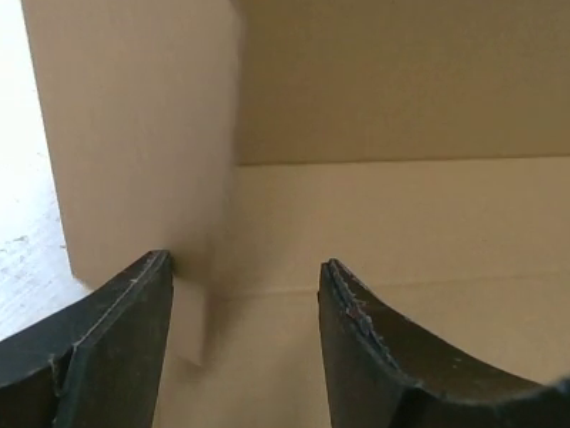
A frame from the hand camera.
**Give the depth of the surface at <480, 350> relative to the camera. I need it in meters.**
~0.229 m

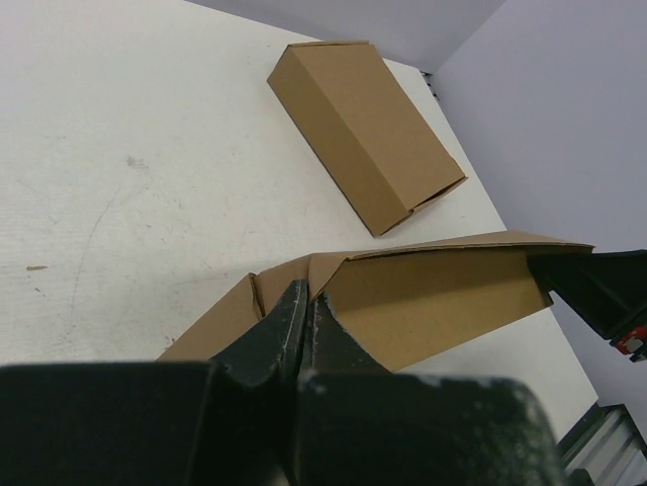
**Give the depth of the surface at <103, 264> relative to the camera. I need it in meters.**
~0.318 m

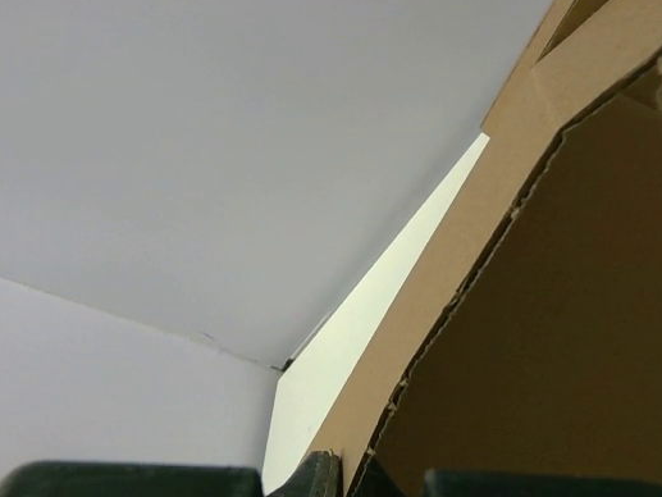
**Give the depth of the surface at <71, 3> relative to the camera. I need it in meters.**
~0.556 m

